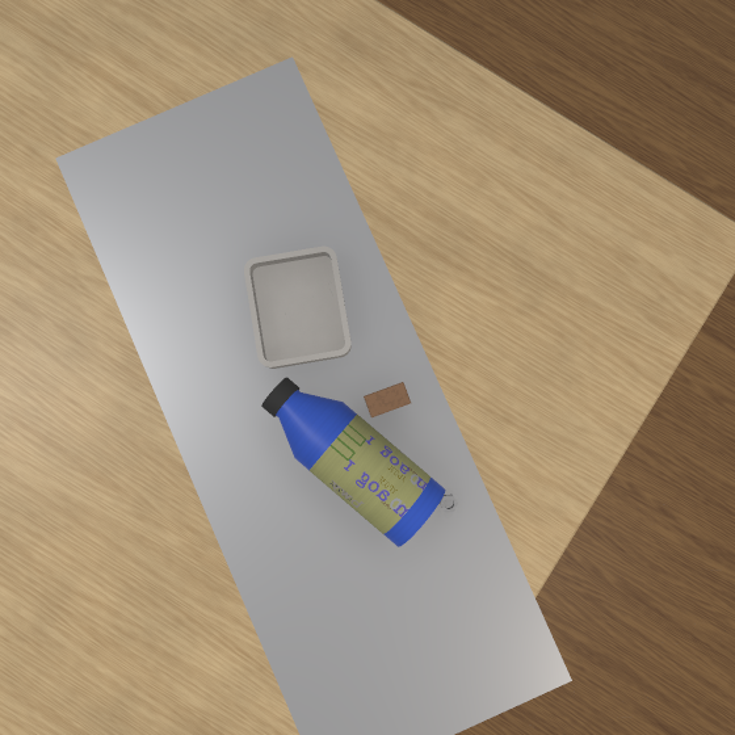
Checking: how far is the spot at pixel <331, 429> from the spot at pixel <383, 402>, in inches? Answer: 1.7 inches
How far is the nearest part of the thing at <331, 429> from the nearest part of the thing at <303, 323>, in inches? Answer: 0.4 inches
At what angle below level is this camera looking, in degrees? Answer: 87°
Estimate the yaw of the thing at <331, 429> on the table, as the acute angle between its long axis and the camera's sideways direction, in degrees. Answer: 40°
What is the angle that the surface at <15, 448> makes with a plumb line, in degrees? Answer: 90°
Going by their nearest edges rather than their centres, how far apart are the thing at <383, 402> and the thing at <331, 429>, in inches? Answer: 0.2 inches
